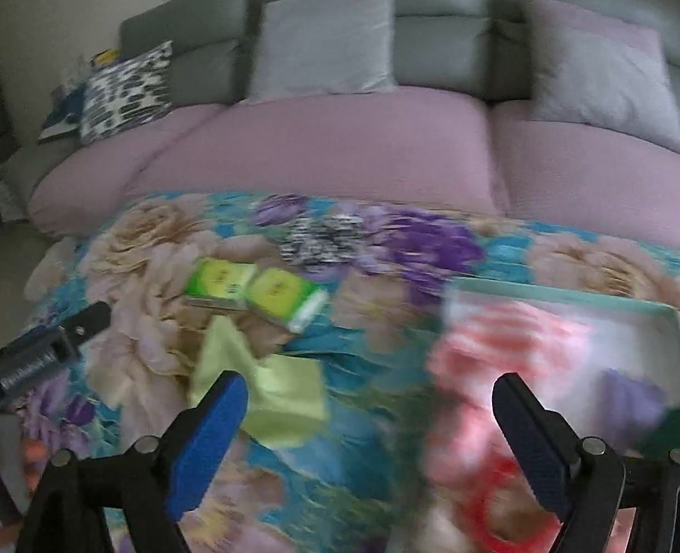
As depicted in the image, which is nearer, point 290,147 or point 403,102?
point 290,147

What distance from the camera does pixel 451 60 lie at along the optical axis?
2.400 feet

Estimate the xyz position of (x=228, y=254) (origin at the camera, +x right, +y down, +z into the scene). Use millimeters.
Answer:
(-130, -25, 383)

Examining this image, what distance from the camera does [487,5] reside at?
66.6 centimetres

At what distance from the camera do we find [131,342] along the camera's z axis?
309 millimetres

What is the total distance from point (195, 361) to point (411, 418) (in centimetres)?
19.5

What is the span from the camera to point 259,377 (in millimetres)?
227

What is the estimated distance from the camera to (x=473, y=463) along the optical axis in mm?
159

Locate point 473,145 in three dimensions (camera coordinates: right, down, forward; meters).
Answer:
(0.232, -0.234, 0.539)

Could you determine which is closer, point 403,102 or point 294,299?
point 294,299

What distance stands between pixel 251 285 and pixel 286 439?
147 millimetres

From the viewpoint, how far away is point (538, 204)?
406 millimetres

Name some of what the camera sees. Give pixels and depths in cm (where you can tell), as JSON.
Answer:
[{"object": "green cloth", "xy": [271, 387], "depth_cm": 22.9}, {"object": "teal-rimmed tray", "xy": [565, 296], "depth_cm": 24.2}, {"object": "pink fluffy cloth", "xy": [504, 343], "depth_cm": 19.1}, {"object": "red ring", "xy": [504, 515]}]

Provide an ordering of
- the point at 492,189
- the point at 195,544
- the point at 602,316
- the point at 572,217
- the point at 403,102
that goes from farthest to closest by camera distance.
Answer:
the point at 403,102 > the point at 492,189 > the point at 572,217 > the point at 602,316 > the point at 195,544

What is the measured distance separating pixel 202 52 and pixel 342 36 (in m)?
0.614

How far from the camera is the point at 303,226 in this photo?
1.077ft

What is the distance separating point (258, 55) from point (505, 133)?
67.1 cm

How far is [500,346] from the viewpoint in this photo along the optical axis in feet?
0.624
